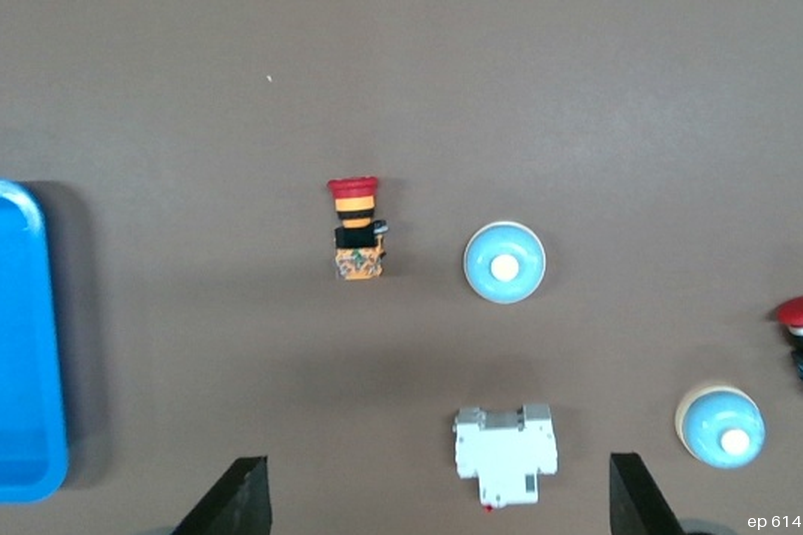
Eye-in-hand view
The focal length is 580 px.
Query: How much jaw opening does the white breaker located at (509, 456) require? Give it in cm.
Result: A gripper closing on the white breaker located at (509, 456) needs an opening of about 7.9 centimeters.
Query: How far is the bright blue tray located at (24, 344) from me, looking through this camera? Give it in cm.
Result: The z-distance from the camera to the bright blue tray located at (24, 344) is 48.5 centimeters.
